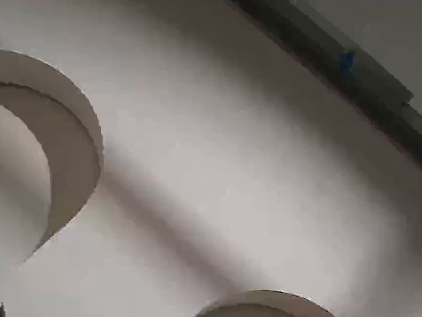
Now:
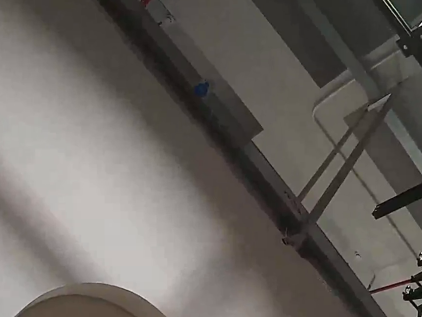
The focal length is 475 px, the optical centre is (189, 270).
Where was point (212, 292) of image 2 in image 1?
[391, 288]
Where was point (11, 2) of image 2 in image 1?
[132, 9]
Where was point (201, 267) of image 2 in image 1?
[373, 260]
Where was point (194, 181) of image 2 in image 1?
[352, 163]
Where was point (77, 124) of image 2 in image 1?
[217, 123]
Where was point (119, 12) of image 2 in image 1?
out of view
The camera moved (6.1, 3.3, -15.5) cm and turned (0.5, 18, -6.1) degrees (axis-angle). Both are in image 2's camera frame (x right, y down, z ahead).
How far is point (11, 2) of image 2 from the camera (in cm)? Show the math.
Match in image 1: (132, 9)
Lens distortion: too large to triangulate
Depth ≈ 185.9 cm
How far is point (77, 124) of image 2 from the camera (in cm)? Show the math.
Match in image 1: (217, 123)
Lens distortion: small
Without the rotation = (217, 123) rotated by (-0.5, -18, 6.1) degrees = (81, 120)
Parallax in x = 81 - 77 = 4 px, too small to triangulate
Depth ≈ 186.5 cm
